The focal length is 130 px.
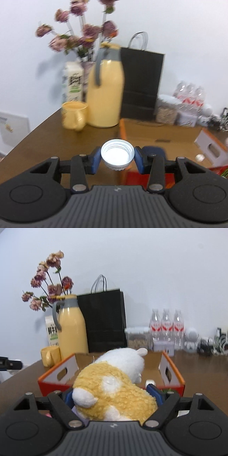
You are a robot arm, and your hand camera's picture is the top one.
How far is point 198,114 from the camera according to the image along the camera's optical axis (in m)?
0.669

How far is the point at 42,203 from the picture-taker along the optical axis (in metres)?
0.042

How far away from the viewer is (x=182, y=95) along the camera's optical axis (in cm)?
63.8

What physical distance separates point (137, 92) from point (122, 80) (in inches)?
5.15

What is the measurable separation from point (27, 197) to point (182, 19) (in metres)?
0.865

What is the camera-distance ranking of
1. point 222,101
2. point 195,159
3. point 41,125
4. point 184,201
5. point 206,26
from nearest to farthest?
point 184,201, point 195,159, point 41,125, point 206,26, point 222,101

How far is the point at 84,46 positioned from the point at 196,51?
1.990ft

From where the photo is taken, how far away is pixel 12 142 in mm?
884

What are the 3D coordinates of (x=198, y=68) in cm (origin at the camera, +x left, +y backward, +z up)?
(-49.1, -61.2, 26.8)

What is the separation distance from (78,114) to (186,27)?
28.80 inches

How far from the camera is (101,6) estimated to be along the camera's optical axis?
0.537 metres

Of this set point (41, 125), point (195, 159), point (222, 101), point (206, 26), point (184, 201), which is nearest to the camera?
point (184, 201)

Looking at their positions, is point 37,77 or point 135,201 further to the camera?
point 37,77

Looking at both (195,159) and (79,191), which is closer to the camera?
(79,191)

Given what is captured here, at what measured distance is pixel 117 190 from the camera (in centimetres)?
5.7

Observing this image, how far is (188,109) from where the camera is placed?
0.645m

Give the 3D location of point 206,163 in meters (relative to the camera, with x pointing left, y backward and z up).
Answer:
(-0.297, -0.324, -0.158)

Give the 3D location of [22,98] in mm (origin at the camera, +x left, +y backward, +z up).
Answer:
(641, -757, 109)

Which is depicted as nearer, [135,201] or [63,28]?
[135,201]

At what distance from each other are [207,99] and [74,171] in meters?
0.859

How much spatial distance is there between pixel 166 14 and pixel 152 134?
0.650 m

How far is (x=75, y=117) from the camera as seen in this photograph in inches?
16.70

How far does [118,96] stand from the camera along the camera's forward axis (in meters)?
0.489
